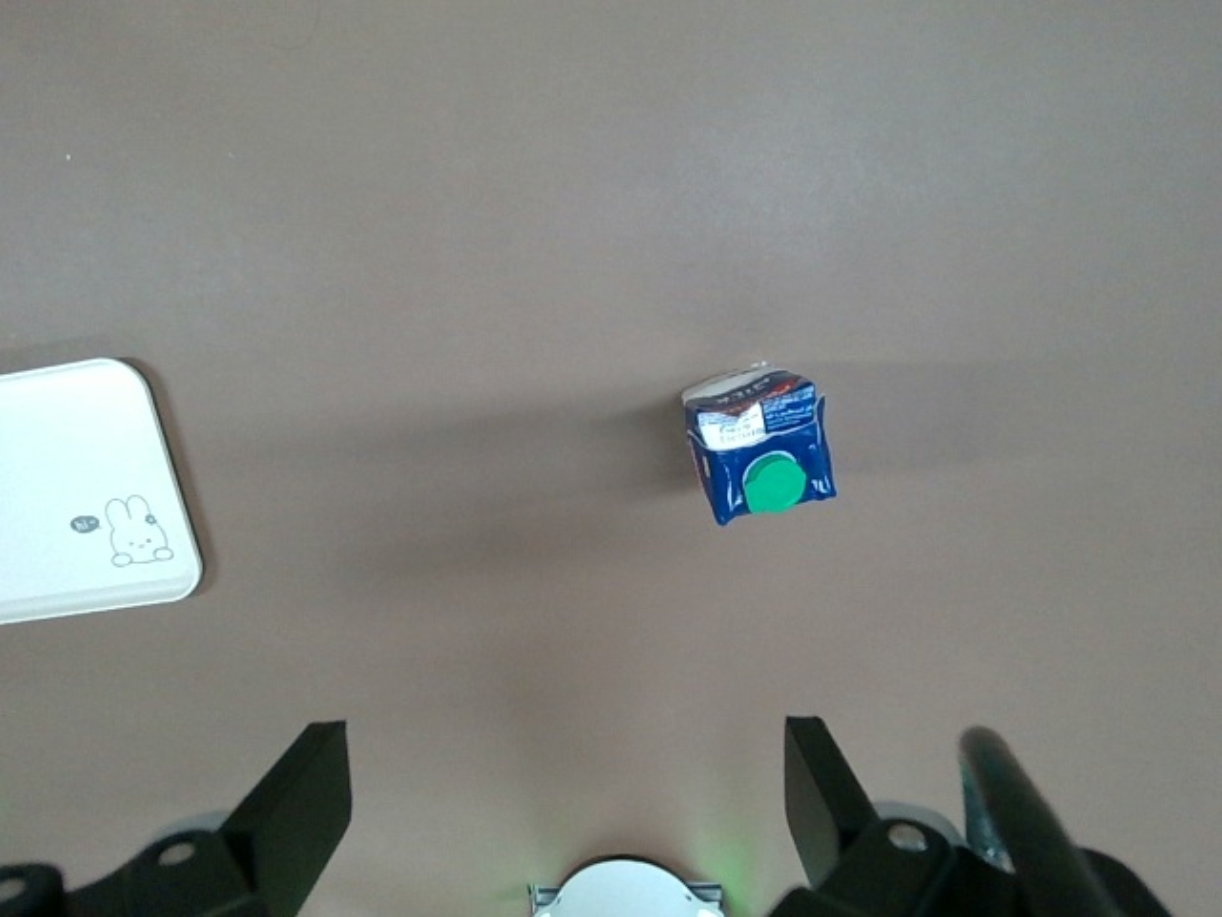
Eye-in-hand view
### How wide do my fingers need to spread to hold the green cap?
3.4 cm

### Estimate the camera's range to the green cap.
39.6 cm

